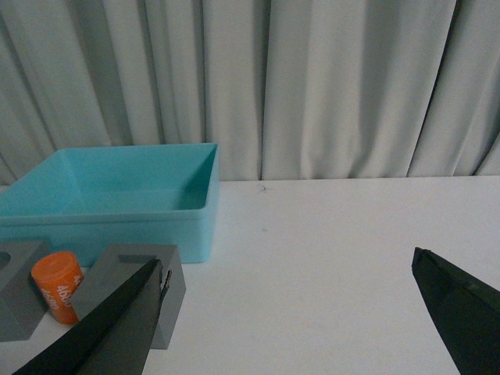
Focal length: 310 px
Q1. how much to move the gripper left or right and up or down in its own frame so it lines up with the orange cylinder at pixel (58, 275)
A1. left 22.7 cm, then down 18.9 cm

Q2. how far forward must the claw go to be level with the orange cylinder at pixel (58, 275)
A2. 17.9 cm

